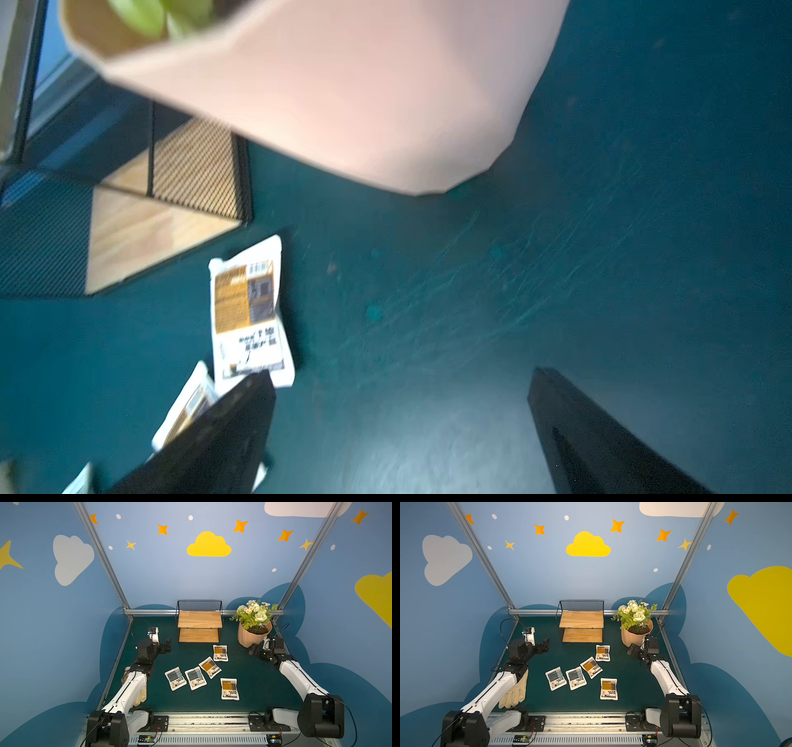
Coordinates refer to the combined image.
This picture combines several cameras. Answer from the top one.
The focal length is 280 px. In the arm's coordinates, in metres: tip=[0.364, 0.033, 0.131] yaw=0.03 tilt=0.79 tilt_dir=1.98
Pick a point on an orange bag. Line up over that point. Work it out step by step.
Orange bag: pixel (248, 307)
Where the gripper would land: (453, 355)
Gap right in the image ≈ -0.190 m
Gap up in the image ≈ 0.031 m
Image right, in the arm's axes = (cos(yaw), sin(yaw)) = (cos(0.03), sin(0.03)) = (1.000, 0.030)
Image up, in the arm's axes = (-sin(yaw), cos(yaw)) = (-0.030, 1.000)
Move = gap right × image right + gap up × image up = -0.190 × (1.000, 0.030) + 0.031 × (-0.030, 1.000) = (-0.191, 0.025) m
New position = tip + move = (0.364, 0.033) + (-0.191, 0.025) = (0.173, 0.058) m
Length of the move = √((-0.191)² + 0.025²) = 0.193 m
Lined up before the move (within 0.02 m)? 0.193 ≥ 0.02, so no
